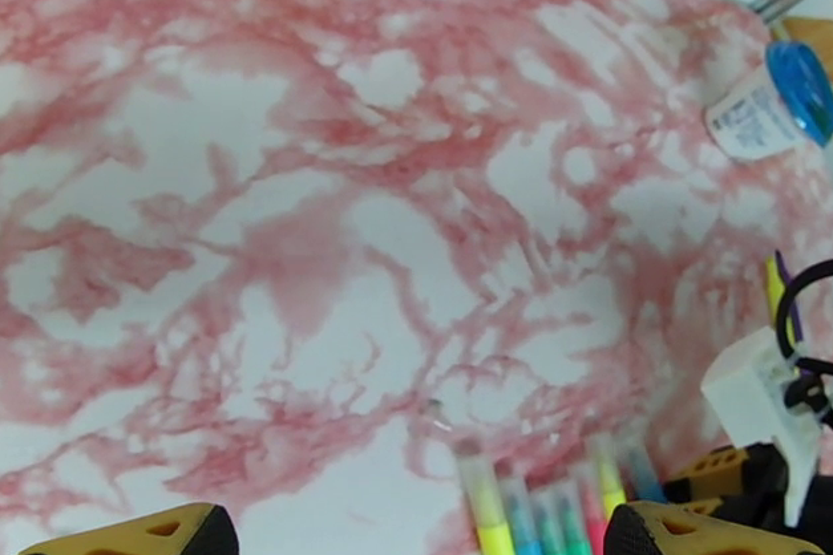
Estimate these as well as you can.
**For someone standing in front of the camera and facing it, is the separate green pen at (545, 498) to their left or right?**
left

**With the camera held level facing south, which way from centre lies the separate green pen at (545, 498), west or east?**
west

